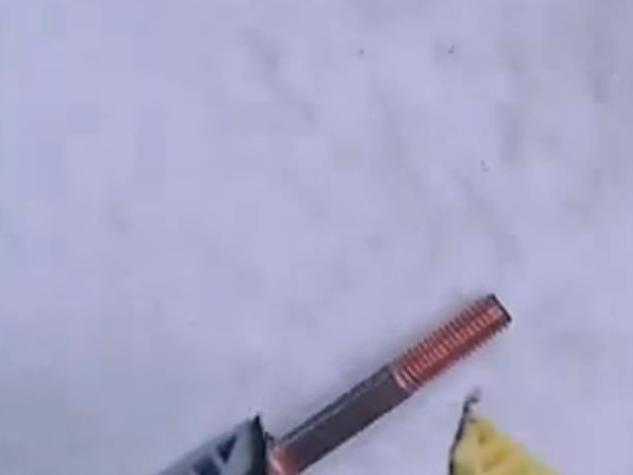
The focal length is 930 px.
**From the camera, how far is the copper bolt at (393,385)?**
219 mm

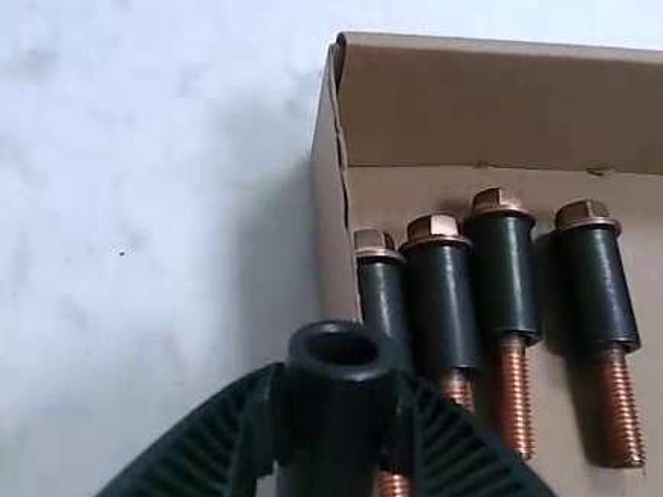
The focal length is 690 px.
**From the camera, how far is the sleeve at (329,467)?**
123 mm

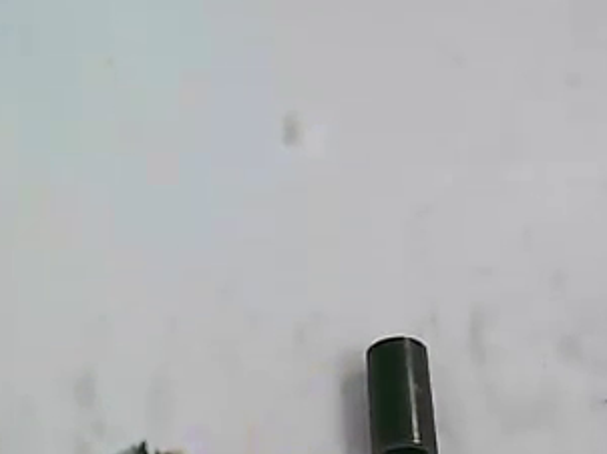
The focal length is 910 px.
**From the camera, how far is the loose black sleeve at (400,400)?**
261 mm

